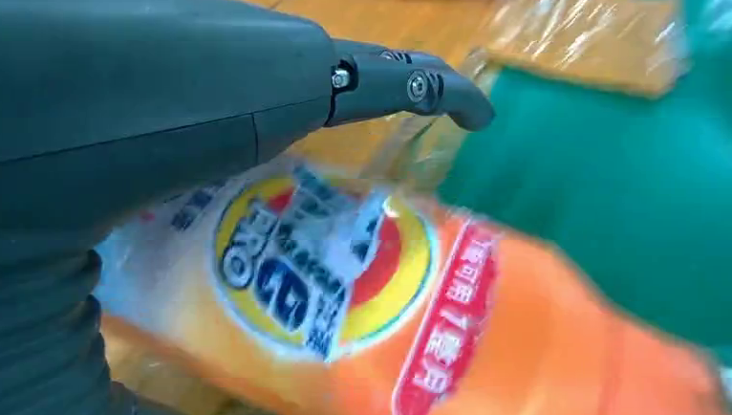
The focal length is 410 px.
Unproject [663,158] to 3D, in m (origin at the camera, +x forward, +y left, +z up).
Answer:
(0.244, -0.184, 0.031)

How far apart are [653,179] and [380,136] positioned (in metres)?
0.166

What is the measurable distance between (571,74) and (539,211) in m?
0.131

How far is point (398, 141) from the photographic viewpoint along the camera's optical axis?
258 millimetres

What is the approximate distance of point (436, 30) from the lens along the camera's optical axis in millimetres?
323

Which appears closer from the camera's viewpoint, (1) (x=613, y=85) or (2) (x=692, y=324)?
(2) (x=692, y=324)

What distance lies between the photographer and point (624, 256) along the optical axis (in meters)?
0.206

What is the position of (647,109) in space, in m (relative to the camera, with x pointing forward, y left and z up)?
(0.270, -0.193, 0.067)

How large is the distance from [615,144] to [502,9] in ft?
0.514

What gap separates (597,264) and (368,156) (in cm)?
14.0

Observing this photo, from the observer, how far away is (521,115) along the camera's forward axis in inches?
10.75

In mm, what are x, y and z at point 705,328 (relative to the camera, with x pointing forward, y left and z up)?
(180, -157, -56)

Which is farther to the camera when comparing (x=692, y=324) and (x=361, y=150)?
(x=361, y=150)

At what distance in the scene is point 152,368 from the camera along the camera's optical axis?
7.25 inches

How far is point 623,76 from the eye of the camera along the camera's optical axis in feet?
0.941

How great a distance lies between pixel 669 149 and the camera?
24.8cm

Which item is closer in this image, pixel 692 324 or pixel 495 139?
pixel 692 324

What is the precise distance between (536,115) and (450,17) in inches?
4.64

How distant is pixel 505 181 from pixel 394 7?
18.9 cm

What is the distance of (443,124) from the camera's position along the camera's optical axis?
268 millimetres

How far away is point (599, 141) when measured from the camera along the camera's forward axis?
10.08 inches
